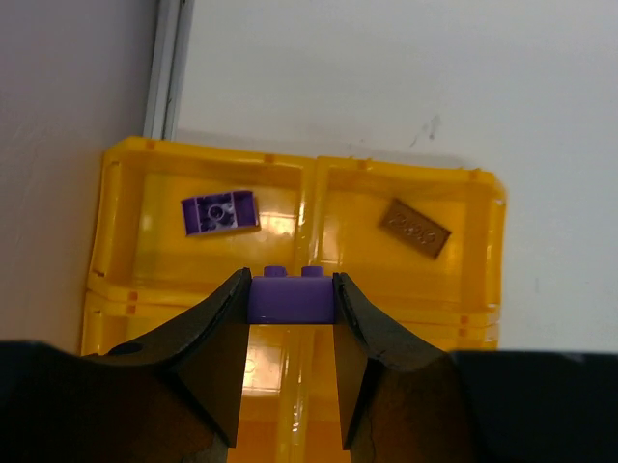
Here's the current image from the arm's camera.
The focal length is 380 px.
(1) Where along the depth axis is the spot at pixel (320,123), counting from the camera (centimeters)? Leave out the unit.
Solution: 37
(2) Where along the depth axis is the spot at pixel (278,308), counting from the camera (centimeters)? Leave out the unit.
Solution: 13
(3) Where along the depth axis is the spot at pixel (60,67), counting from the camera (centimeters)? Leave out the unit.
Solution: 25
